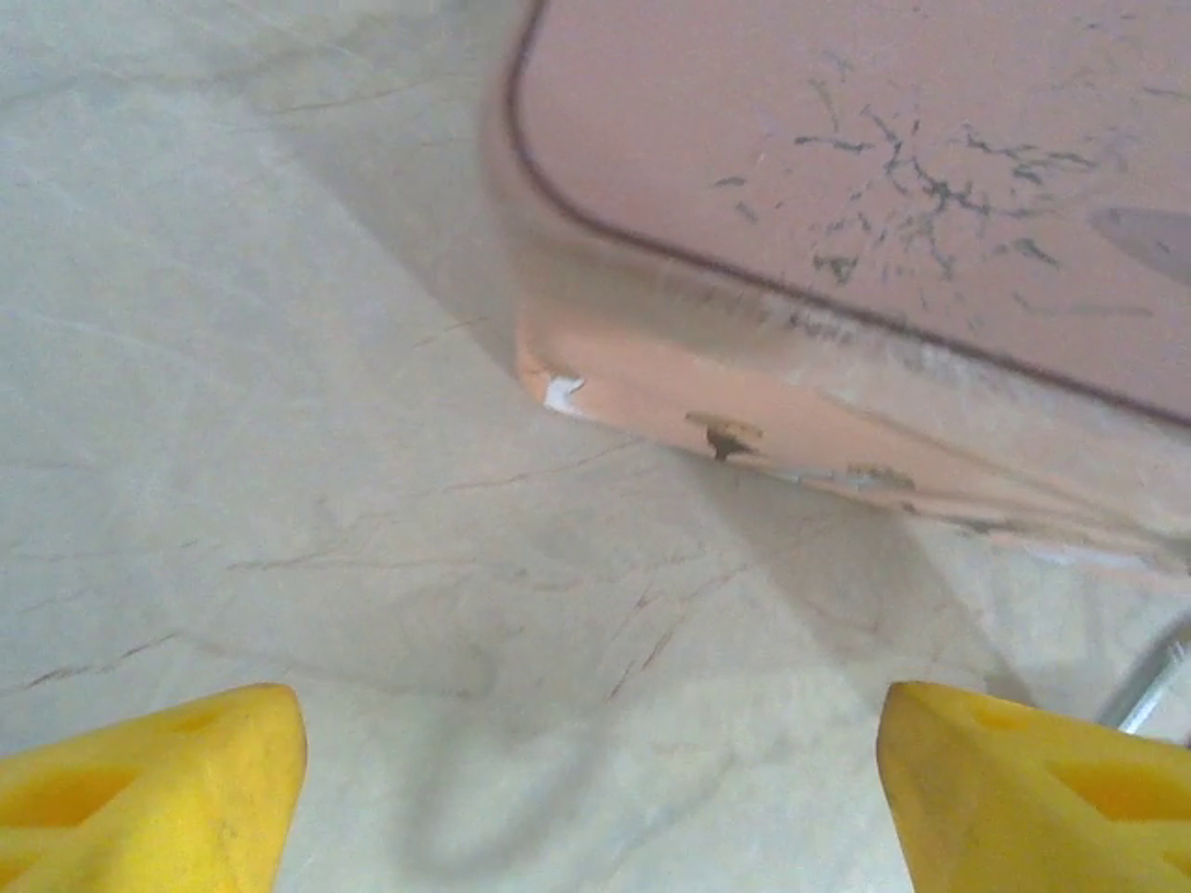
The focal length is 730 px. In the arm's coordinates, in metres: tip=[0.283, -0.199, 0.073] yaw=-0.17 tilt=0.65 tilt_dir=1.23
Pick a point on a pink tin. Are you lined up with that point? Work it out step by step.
Pink tin: pixel (858, 250)
Where the gripper would land if it went straight down: (555, 674)
Gap right in the picture ≈ 0.024 m
Gap up in the picture ≈ 0.050 m
Picture right, in the arm's axes = (cos(yaw), sin(yaw)) = (cos(-0.17), sin(-0.17)) = (0.986, -0.169)
Picture up, in the arm's axes = (-sin(yaw), cos(yaw)) = (0.169, 0.986)
Move = gap right × picture right + gap up × picture up = 0.024 × (0.986, -0.169) + 0.050 × (0.169, 0.986) = (0.032, 0.045) m
Goal = tip + move = (0.283, -0.199) + (0.032, 0.045) = (0.315, -0.154) m
Length of the move = √(0.032² + 0.045²) = 0.055 m
Lined up (within 0.02 m)? 0.055 ≥ 0.02, so no
